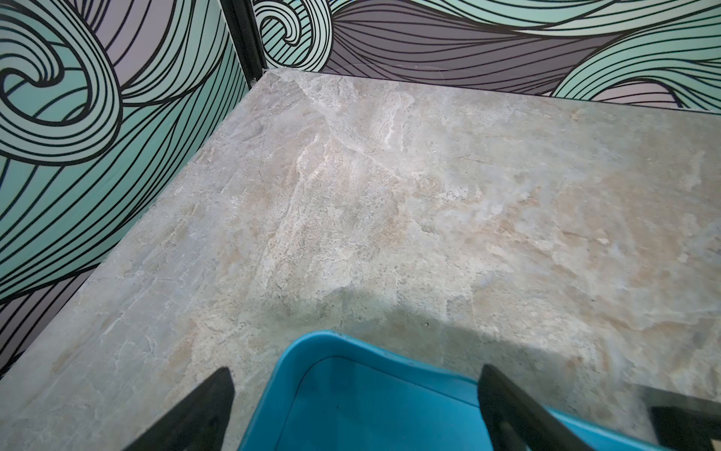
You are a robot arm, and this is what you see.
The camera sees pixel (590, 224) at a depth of 21 cm.
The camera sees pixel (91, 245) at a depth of 24 cm.
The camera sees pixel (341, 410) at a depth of 14 cm.
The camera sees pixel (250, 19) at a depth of 37 cm.
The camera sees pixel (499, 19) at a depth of 32 cm.
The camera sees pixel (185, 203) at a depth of 23 cm.
